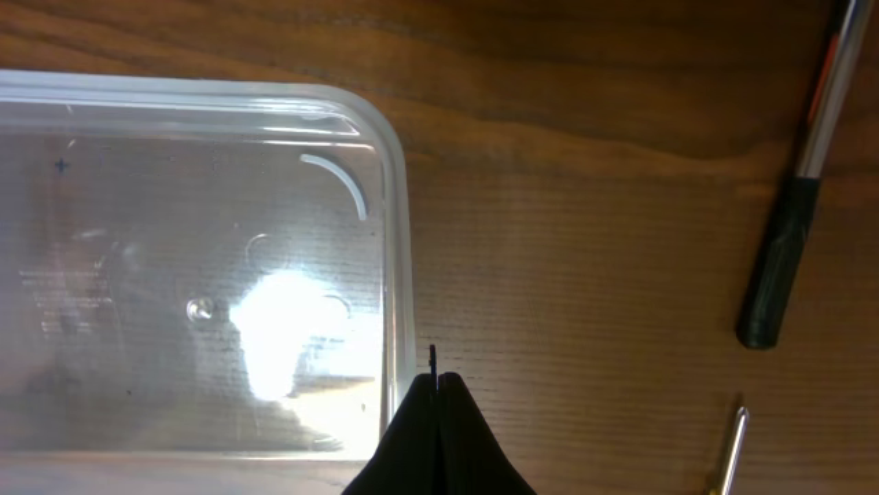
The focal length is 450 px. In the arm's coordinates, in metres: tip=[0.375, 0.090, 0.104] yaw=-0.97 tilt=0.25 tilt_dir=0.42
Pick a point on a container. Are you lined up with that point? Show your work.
Container: pixel (209, 343)
Spot straight below the gripper: (425, 274)
Error right in the image ≈ -0.104 m
Error up in the image ≈ -0.033 m
Image right, in the arm's axes = (cos(yaw), sin(yaw)) = (cos(-0.97), sin(-0.97)) = (0.565, -0.825)
Image up, in the arm's axes = (-sin(yaw), cos(yaw)) = (0.825, 0.565)
Move = error right * image right + error up * image up = -0.104 * (0.565, -0.825) + (-0.033) * (0.825, 0.565) = (-0.086, 0.067) m
New position = tip + move = (0.375, 0.090) + (-0.086, 0.067) = (0.289, 0.157) m
Length of the move = sqrt((-0.086)^2 + 0.067^2) = 0.109 m
Lined up (within 0.02 m)? 0.109 >= 0.02, so no
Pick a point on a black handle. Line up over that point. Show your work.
Black handle: pixel (773, 275)
Spot straight below the gripper: (425, 274)
Error right in the image ≈ 0.162 m
Error up in the image ≈ 0.001 m
Image right, in the arm's axes = (cos(yaw), sin(yaw)) = (cos(-0.97), sin(-0.97)) = (0.565, -0.825)
Image up, in the arm's axes = (-sin(yaw), cos(yaw)) = (0.825, 0.565)
Move = error right * image right + error up * image up = 0.162 * (0.565, -0.825) + 0.001 * (0.825, 0.565) = (0.092, -0.133) m
New position = tip + move = (0.375, 0.090) + (0.092, -0.133) = (0.467, -0.043) m
Length of the move = sqrt(0.092^2 + (-0.133)^2) = 0.162 m
Lined up before the move (within 0.02 m)? 0.162 >= 0.02, so no
